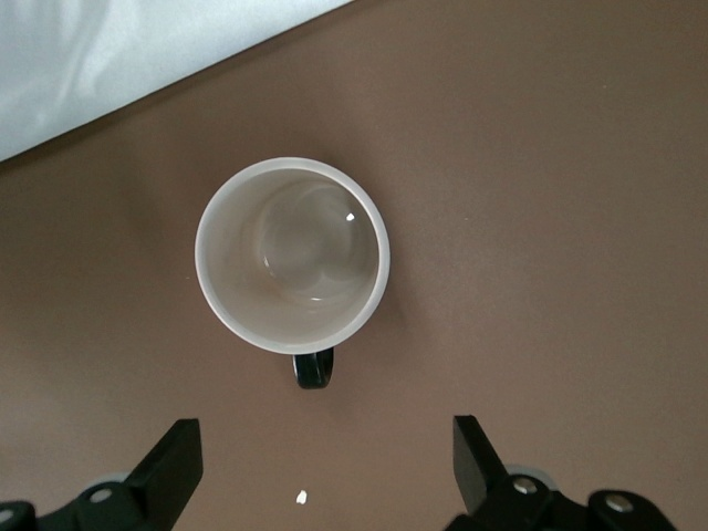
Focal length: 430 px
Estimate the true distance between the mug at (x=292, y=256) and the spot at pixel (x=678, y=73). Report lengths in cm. The Euclidean distance from the mug at (x=292, y=256) to the spot at pixel (x=678, y=73) measures 27.3 cm.
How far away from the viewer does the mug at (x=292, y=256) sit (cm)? Measured from the camera, the mug at (x=292, y=256) is 29.3 cm away.
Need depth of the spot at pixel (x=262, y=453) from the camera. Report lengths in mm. Along the camera's viewing axis, the spot at pixel (x=262, y=453) is 311 mm out.
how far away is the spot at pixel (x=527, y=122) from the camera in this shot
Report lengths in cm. In camera coordinates, the spot at pixel (x=527, y=122) has a depth of 27.5 cm.
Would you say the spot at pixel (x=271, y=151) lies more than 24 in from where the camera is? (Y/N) N
